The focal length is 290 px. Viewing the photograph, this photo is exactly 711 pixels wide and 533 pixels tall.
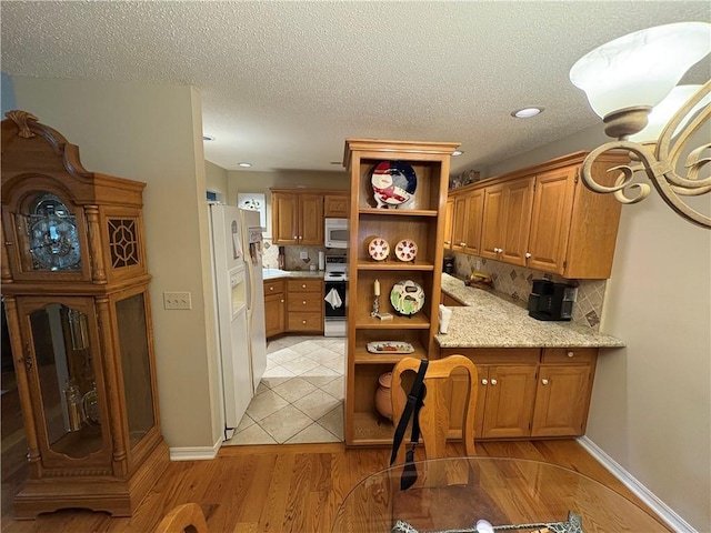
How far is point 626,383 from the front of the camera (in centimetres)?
190

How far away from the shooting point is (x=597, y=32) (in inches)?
46.1

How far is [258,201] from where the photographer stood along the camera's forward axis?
4.47 meters

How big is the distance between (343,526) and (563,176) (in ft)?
7.97

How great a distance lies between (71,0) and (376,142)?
1.38 m

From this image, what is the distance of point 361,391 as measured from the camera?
2424 mm

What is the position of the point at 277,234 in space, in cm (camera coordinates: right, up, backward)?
(-115, 46, -426)

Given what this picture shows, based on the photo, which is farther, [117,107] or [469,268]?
[469,268]

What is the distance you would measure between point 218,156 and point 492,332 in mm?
3359

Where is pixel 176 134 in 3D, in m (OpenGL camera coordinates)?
(-1.06, 0.77, -1.71)

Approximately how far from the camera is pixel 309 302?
4.16 m

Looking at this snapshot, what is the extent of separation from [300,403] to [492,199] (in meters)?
2.75

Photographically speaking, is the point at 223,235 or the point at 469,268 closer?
the point at 223,235

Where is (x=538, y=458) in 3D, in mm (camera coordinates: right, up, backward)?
(1314, -1378, -2092)

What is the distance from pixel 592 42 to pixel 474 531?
206 centimetres

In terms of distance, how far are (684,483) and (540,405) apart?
72 centimetres

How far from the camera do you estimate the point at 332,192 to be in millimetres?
4184

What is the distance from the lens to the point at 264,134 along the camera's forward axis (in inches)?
100

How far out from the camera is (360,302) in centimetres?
222

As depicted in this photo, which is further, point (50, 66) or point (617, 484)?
point (617, 484)

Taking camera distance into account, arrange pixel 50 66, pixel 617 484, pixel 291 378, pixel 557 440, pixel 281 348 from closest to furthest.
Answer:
pixel 50 66
pixel 617 484
pixel 557 440
pixel 291 378
pixel 281 348

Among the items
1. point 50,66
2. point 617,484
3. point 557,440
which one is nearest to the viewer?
point 50,66

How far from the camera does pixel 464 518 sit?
4.10 ft
